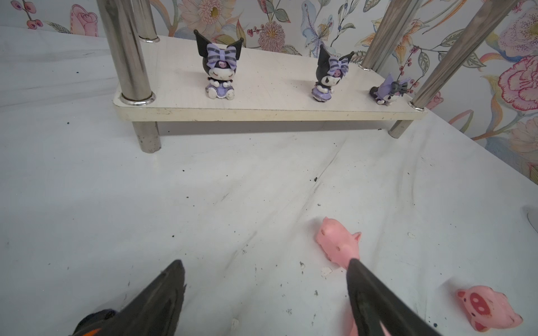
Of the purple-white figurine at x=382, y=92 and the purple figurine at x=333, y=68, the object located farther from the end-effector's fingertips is the purple-white figurine.
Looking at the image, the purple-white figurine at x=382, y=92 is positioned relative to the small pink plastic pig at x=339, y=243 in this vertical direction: up.
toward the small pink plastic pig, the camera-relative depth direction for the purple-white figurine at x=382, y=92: closer
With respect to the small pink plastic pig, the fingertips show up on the left side of the frame.
